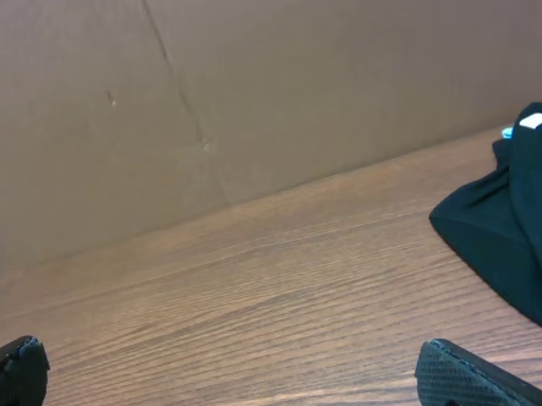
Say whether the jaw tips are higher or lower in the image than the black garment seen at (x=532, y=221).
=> lower
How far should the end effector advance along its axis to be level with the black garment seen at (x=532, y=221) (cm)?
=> 23.0
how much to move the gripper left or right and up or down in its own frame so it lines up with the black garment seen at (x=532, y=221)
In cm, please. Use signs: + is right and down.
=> (+25.4, +7.3)
